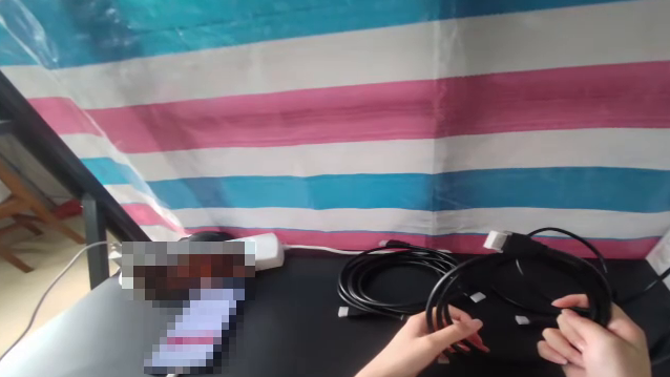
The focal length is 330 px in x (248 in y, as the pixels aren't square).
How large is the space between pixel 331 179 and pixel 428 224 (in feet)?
0.535

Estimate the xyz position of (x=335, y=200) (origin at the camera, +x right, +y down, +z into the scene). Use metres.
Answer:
(0.003, 0.025, 0.489)

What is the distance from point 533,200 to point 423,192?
149mm

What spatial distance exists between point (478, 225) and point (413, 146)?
0.182 m

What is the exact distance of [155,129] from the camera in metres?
0.478

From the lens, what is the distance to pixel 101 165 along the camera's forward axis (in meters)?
0.714

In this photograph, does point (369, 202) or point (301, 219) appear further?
point (301, 219)

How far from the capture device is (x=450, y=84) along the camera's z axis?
359mm

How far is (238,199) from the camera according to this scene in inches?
21.20

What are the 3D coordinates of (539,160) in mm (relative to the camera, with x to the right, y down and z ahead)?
(235, -44, 372)

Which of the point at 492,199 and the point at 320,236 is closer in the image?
the point at 492,199

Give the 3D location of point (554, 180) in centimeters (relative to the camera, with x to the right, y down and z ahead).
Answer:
(27.3, -1.4, 39.4)

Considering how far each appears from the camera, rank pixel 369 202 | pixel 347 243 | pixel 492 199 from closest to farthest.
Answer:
pixel 492 199 < pixel 369 202 < pixel 347 243

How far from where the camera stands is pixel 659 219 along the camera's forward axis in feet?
1.258

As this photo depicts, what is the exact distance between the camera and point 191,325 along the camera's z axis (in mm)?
416

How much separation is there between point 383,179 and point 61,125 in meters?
0.582

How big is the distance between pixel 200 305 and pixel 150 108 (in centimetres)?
33.0

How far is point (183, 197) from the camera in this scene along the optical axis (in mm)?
573

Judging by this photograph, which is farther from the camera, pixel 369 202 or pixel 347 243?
pixel 347 243

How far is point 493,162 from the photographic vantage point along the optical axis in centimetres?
38.9

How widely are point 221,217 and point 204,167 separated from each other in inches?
5.45

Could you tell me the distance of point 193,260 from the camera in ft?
1.574

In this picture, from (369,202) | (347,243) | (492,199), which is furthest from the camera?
(347,243)
